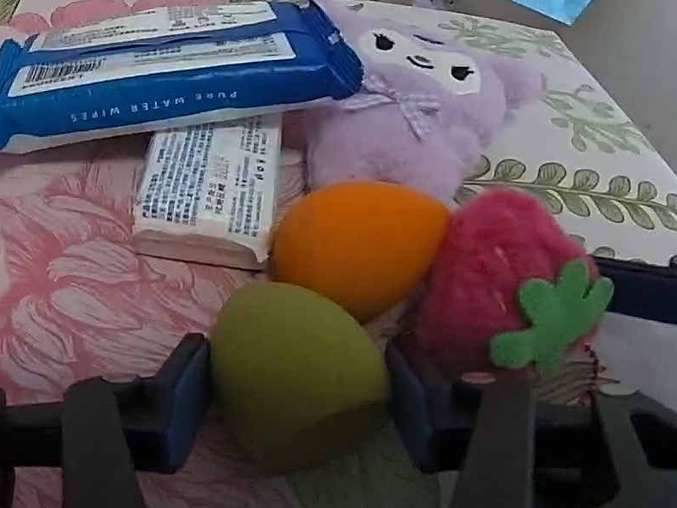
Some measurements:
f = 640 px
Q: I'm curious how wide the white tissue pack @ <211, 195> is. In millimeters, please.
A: About 42 millimeters.
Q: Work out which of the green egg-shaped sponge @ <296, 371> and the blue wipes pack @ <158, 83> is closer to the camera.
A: The green egg-shaped sponge.
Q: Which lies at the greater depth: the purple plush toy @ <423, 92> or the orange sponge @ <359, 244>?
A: The purple plush toy.
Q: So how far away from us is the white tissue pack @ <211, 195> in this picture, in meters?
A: About 0.184 meters.
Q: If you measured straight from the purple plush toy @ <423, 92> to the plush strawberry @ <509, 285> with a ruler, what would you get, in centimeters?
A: About 8.8 centimeters.
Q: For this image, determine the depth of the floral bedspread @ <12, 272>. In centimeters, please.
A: About 17.5 centimeters.
